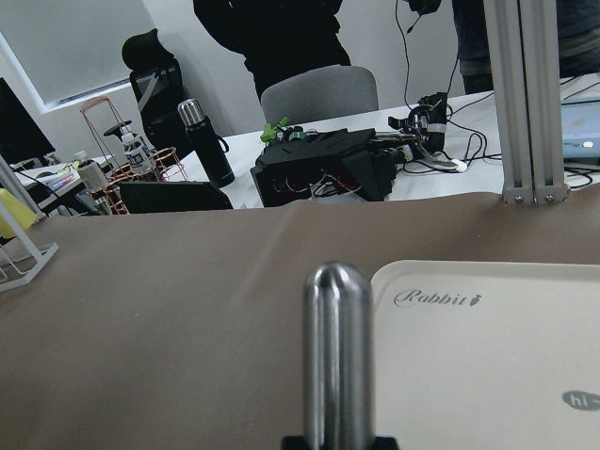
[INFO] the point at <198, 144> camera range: 119 centimeters.
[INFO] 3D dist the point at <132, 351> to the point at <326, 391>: 52 centimeters.
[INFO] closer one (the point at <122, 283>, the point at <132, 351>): The point at <132, 351>.
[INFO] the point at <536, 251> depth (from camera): 46 centimeters.
